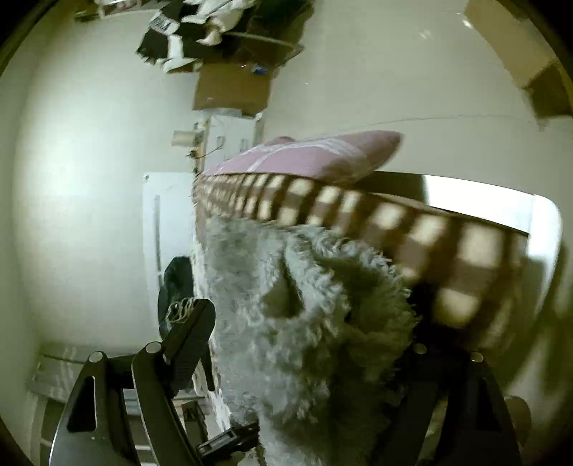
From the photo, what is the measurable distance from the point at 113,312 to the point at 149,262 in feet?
2.814

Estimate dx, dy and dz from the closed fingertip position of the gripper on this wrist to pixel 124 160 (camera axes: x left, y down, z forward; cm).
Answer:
(166.7, -87.9, 158.8)

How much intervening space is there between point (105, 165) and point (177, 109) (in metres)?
0.973

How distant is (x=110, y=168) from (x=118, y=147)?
0.238 meters

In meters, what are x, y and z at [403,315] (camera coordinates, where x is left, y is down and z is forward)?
(-0.057, 0.035, 0.091)

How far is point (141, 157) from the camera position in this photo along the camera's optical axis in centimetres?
179.2

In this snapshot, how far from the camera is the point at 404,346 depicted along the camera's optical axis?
0.088 meters

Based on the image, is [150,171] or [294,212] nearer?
[294,212]

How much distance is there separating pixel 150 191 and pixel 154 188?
4.6 centimetres

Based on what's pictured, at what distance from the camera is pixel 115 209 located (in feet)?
5.873

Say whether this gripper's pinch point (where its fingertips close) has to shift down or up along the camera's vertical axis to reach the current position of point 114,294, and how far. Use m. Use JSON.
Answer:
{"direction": "down", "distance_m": 0.568}

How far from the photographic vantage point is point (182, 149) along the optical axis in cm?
196.1

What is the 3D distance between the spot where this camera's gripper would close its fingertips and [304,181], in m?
0.118

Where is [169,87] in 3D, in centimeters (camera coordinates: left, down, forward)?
(124.2, -165.8, 168.7)

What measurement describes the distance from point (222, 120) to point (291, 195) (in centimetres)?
207.1

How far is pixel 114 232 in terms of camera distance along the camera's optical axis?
1834mm

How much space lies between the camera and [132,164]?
176.8 cm

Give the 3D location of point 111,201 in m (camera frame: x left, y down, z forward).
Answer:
(1.820, -0.426, 1.756)

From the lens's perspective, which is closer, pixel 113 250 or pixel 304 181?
pixel 304 181

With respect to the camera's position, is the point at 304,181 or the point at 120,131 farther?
the point at 120,131

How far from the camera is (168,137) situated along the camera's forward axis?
1.860 metres

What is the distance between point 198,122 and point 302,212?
2317 mm

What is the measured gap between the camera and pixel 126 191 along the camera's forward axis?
5.926 ft

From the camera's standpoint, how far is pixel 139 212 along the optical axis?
6.297 feet
